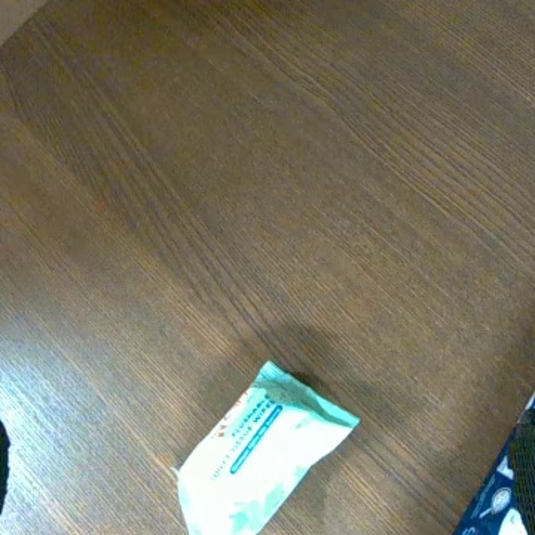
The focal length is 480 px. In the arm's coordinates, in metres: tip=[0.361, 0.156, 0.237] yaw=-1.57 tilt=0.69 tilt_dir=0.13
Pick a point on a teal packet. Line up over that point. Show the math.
Teal packet: pixel (281, 428)
Where the gripper would land: (311, 399)
Error right in the image ~ -0.018 m
Error up in the image ~ -0.017 m
Image right, in the arm's axes = (cos(yaw), sin(yaw)) = (cos(-1.57), sin(-1.57)) = (0.001, -1.000)
Image up, in the arm's axes = (-sin(yaw), cos(yaw)) = (1.000, 0.001)
Move = error right * image right + error up * image up = -0.018 * (0.001, -1.000) + (-0.017) * (1.000, 0.001) = (-0.017, 0.018) m
Goal = tip + move = (0.361, 0.156) + (-0.017, 0.018) = (0.344, 0.174) m
Distance to move = sqrt((-0.017)**2 + 0.018**2) = 0.025 m
Lined up already (within 0.02 m)? 0.025 >= 0.02, so no
